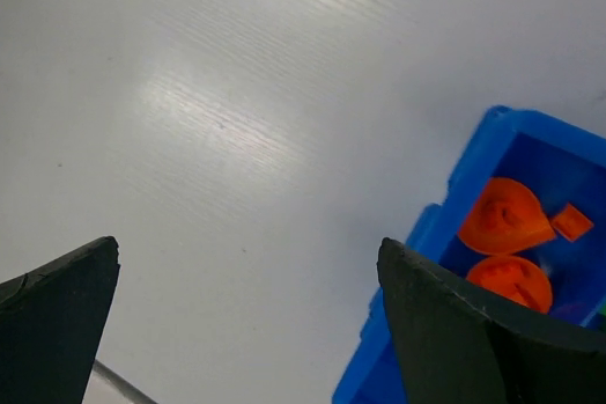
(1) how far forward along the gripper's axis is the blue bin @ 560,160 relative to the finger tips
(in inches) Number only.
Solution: 4.0
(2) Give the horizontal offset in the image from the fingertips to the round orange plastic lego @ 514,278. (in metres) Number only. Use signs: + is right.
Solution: 0.156
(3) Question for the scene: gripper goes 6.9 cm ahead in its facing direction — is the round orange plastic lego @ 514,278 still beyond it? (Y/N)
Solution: N
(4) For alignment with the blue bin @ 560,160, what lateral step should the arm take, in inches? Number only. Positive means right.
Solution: 7.0
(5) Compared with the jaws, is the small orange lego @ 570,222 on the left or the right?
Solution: right
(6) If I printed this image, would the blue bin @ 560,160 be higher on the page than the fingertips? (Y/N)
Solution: Y
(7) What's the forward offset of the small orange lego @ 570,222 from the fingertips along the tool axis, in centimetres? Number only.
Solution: 7.4
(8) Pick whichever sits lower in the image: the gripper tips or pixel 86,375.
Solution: pixel 86,375
